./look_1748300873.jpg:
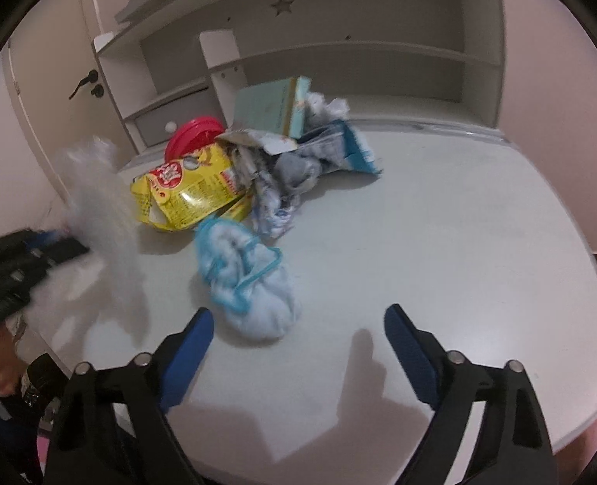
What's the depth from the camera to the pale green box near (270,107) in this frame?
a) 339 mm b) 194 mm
b)
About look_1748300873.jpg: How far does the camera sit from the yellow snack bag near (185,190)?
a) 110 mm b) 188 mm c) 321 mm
b)
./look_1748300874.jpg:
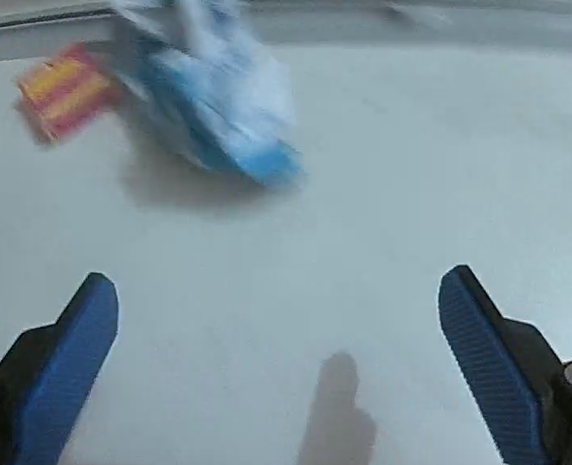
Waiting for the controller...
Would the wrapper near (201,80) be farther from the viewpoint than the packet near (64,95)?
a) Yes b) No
b)
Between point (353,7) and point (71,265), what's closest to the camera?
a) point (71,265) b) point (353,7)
a)
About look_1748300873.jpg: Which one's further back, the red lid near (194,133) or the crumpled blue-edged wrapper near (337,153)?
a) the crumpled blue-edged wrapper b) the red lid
b)
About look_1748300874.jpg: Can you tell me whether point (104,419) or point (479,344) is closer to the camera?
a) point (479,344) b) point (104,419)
a)
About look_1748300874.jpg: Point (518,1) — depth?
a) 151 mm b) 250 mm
b)
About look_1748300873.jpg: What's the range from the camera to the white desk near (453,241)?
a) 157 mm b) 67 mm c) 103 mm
a)
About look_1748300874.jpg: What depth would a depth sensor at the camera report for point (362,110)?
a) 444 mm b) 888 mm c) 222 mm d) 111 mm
c)
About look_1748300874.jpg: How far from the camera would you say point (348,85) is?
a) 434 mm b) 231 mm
b)
